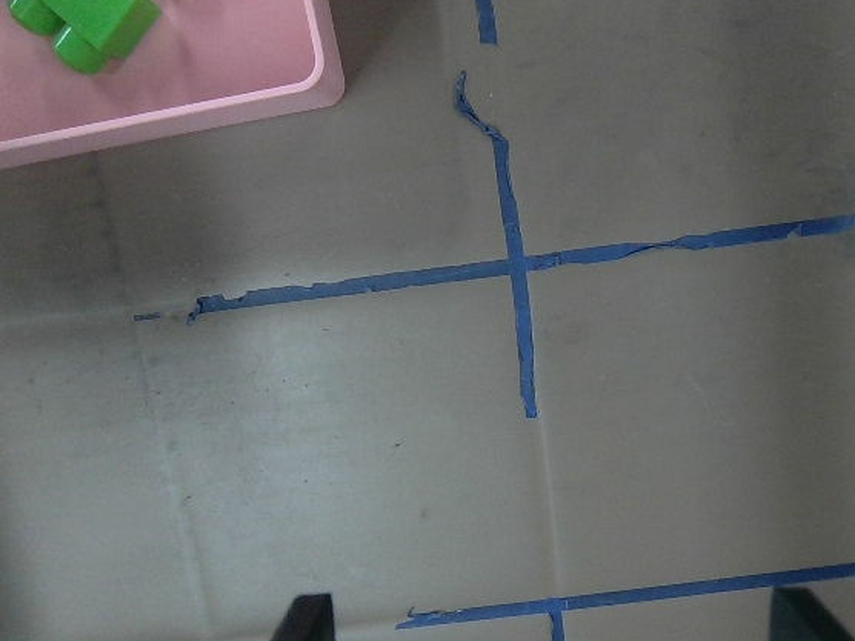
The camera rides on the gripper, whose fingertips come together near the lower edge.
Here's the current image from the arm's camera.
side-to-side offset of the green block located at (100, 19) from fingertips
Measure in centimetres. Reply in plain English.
Measured sideways from the fingers, the position of the green block located at (100, 19) is 23.3 cm to the left.
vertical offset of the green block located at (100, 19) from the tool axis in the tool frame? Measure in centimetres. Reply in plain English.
For the arm to point straight at the green block located at (100, 19), its up/down shift in the gripper's frame is 22.0 cm up.
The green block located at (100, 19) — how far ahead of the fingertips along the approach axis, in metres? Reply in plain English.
The approach-axis offset between the TCP and the green block located at (100, 19) is 0.255 m.
